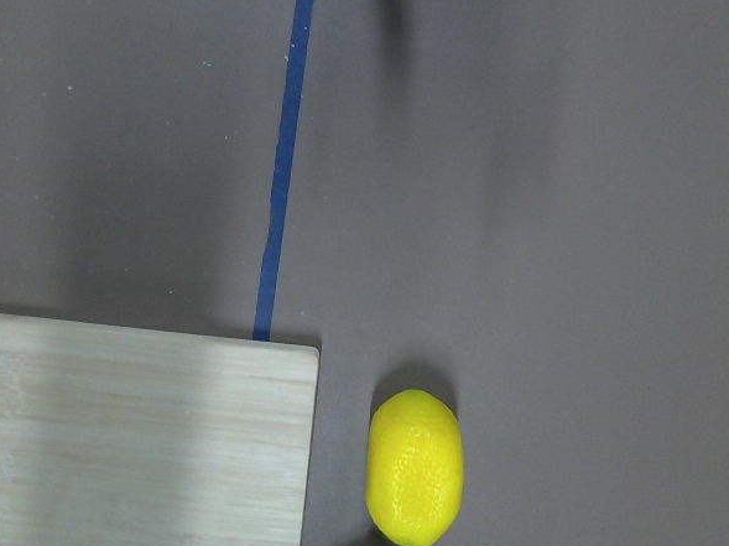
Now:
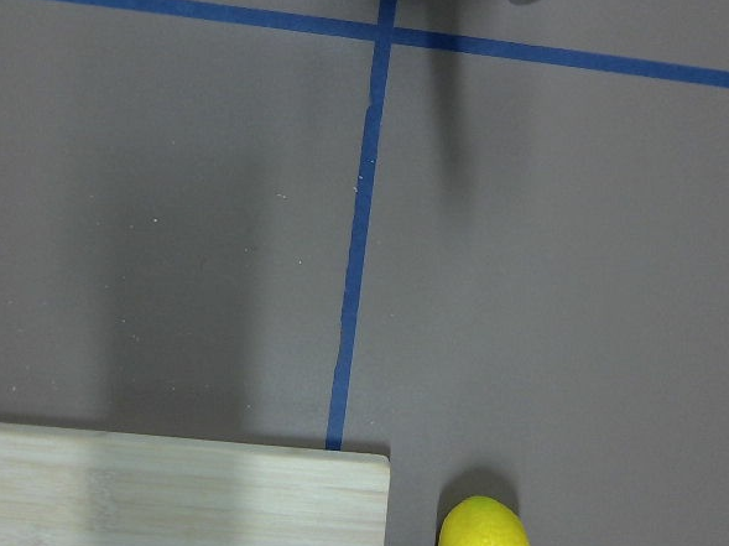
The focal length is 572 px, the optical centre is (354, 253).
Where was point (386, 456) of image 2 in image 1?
[315, 346]
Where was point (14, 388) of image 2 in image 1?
out of view
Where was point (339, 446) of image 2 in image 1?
[267, 335]
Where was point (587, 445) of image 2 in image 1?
[530, 341]
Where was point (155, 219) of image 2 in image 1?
[69, 87]
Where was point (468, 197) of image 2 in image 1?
[409, 71]
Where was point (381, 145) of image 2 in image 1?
[316, 10]
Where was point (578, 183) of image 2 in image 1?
[529, 58]
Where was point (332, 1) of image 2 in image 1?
out of view
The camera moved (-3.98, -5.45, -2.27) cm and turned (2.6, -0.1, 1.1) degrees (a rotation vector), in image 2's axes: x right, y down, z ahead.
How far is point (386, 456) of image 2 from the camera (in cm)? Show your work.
Match in image 1: (315, 346)
Lens distortion: small
Without the rotation = (315, 346) rotated by (-2.6, 0.1, -1.1) degrees = (318, 374)
Disparity in y = 374 - 456 = -82 px
Pixels from centre = 374 - 253 = 121 px
Depth = (focal length · move down - pixels from centre · move ahead) / disparity = (572 · (-5.45) - 121 · (-2.27)) / (-82) = (-3117.4 - (-274.67)) / (-82) = -2842.73 / (-82) = 34.7 cm
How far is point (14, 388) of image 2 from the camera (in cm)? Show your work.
Match in image 1: out of view, so can't triangulate
Depth by eye ≈ 34.9 cm
